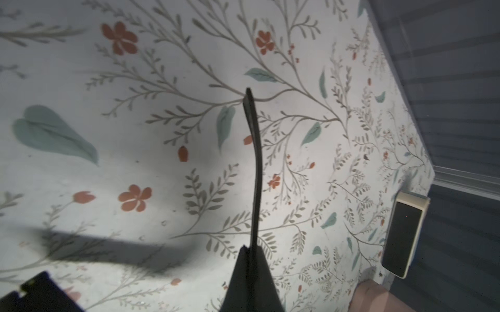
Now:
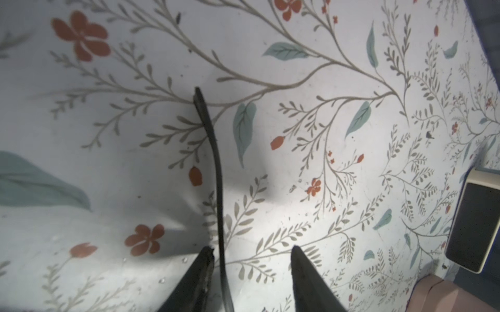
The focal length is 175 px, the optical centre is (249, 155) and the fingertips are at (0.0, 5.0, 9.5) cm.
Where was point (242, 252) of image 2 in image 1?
[212, 225]
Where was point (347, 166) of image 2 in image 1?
[301, 169]
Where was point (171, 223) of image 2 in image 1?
[158, 189]
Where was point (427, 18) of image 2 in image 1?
[362, 71]
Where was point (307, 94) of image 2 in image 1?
[274, 108]
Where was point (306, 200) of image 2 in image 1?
[267, 190]
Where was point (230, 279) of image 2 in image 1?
[198, 248]
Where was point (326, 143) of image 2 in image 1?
[286, 147]
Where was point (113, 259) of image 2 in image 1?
[106, 210]
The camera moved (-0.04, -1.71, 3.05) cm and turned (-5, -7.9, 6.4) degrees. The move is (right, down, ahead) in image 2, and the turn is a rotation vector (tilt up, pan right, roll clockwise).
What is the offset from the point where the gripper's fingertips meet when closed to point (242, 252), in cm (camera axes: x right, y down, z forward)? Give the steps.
In image 1: (212, 225)
Lens distortion: small
With the camera's turn undone = (212, 225) rotated by (5, 7.9, -6.4) degrees = (244, 209)
Shift in y = 209 - 252 = -43 px
Pixels from centre = 209 - 155 = 54 px
Depth = (focal length · move down - pixels from centre · move ahead) / shift = (175 · (-1.71) - 54 · 3.05) / (-43) = (-299.25 - 164.7) / (-43) = -463.95 / (-43) = 10.8 cm
Right of the camera ≈ -0.4 cm
Down from the camera ≈ 5.6 cm
Offset = (right, down, depth) - fingertips = (-0.4, 5.6, 10.8) - (0.0, 5.0, 9.5) = (-0.4, 0.6, 1.3) cm
Between the fingers? maybe
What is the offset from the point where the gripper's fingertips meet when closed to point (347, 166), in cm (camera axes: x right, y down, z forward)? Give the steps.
In image 1: (301, 169)
Lens distortion: small
With the camera's turn undone = (301, 169) rotated by (5, 7.9, -6.4) degrees = (329, 146)
Shift in y = 146 - 166 = -20 px
Pixels from centre = 146 - 155 = -9 px
Depth = (focal length · move down - pixels from centre · move ahead) / shift = (175 · (-1.71) - (-9) · 3.05) / (-20) = (-299.25 - (-27.45)) / (-20) = -271.8 / (-20) = 13.6 cm
Right of the camera = (x - centre x) · depth / focal length = (347 - 249) · 13.6 / 175 = 7.6 cm
Down from the camera = (y - centre y) · depth / focal length = (166 - 155) · 13.6 / 175 = 0.9 cm
Offset = (right, down, depth) - fingertips = (7.6, 0.9, 13.6) - (0.0, 5.0, 9.5) = (7.6, -4.1, 4.1) cm
Between the fingers? no
